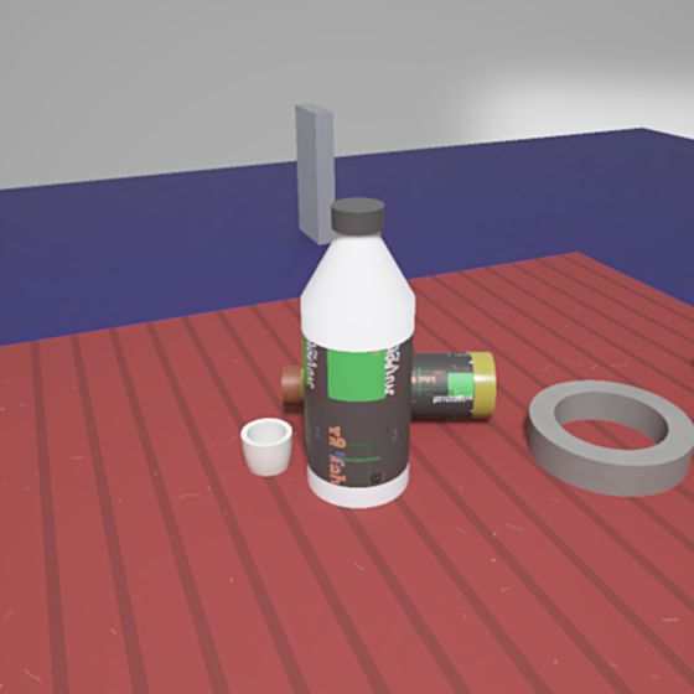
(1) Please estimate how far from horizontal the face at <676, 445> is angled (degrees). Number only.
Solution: 0
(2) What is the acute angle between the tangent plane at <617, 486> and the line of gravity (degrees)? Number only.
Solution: 0
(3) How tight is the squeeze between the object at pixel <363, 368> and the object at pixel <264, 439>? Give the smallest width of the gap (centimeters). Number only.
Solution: 1.3
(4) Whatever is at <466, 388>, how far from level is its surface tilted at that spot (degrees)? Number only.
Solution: 65
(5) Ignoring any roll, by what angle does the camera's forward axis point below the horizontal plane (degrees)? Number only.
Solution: 27
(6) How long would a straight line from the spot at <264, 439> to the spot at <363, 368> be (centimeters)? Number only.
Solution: 12.7
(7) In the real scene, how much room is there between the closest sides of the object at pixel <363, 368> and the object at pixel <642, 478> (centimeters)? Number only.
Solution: 9.0
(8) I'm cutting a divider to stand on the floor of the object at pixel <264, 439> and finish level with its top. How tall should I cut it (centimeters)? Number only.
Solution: 2.2
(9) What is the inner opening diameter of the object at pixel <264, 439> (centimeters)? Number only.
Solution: 2.7
